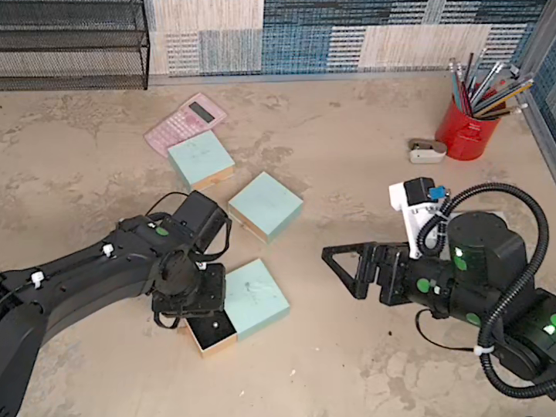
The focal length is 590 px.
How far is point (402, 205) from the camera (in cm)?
69.2
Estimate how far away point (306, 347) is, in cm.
87.4
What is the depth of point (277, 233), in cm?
98.5
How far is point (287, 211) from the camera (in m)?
0.988
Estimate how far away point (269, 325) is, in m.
0.892
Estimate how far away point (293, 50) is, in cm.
122.7
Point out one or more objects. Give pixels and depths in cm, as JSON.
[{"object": "pink calculator", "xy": [196, 116], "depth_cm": 114.6}, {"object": "red pencil cup", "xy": [463, 137], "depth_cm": 103.9}, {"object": "black wire shelf rack", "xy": [20, 0], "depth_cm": 111.9}]
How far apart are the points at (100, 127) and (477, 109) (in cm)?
71.2
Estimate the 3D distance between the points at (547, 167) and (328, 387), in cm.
59.6
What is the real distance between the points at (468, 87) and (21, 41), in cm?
85.7
